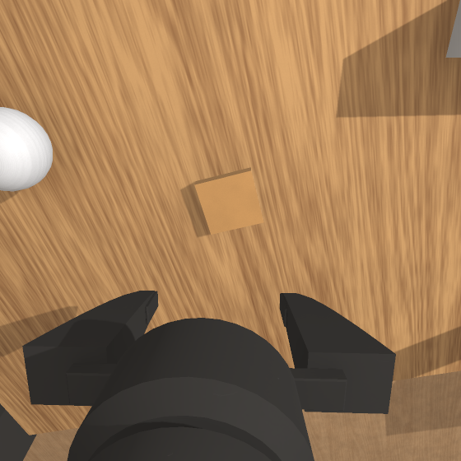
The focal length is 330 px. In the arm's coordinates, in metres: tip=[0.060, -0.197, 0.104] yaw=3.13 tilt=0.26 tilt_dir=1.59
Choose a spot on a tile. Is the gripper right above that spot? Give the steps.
Tile: at (230, 201)
Spot straight below the gripper: (225, 211)
Gap right in the image ≈ 0.004 m
Gap up in the image ≈ 0.009 m
Image right, in the arm's axes = (cos(yaw), sin(yaw)) = (cos(3.13), sin(3.13)) = (-1.000, 0.012)
Image up, in the arm's axes = (-sin(yaw), cos(yaw)) = (-0.012, -1.000)
Move = gap right * image right + gap up * image up = 0.004 * (-1.000, 0.012) + 0.009 * (-0.012, -1.000) = (-0.004, -0.009) m
New position = tip + move = (0.060, -0.197) + (-0.004, -0.009) = (0.056, -0.206) m
Distance to move = sqrt((-0.004)^2 + (-0.009)^2) = 0.010 m
Lined up (within 0.02 m)? 0.010 < 0.02, so yes
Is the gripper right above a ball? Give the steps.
Ball: at (22, 151)
Spot straight below the gripper: (225, 211)
Gap right in the image ≈ -0.129 m
Gap up in the image ≈ 0.060 m
Image right, in the arm's axes = (cos(yaw), sin(yaw)) = (cos(3.13), sin(3.13)) = (-1.000, 0.012)
Image up, in the arm's axes = (-sin(yaw), cos(yaw)) = (-0.012, -1.000)
Move = gap right * image right + gap up * image up = -0.129 * (-1.000, 0.012) + 0.060 * (-0.012, -1.000) = (0.128, -0.062) m
New position = tip + move = (0.060, -0.197) + (0.128, -0.062) = (0.188, -0.259) m
Distance to move = sqrt(0.128^2 + (-0.062)^2) = 0.142 m
Lined up (within 0.02 m)? 0.142 >= 0.02, so no
